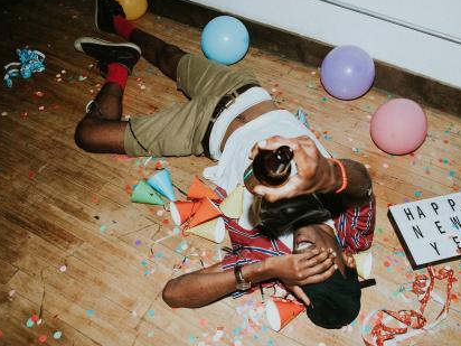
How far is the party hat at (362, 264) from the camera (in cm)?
201.4
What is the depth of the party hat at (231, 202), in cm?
195.0
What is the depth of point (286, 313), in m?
1.87
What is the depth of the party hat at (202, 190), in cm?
223.8
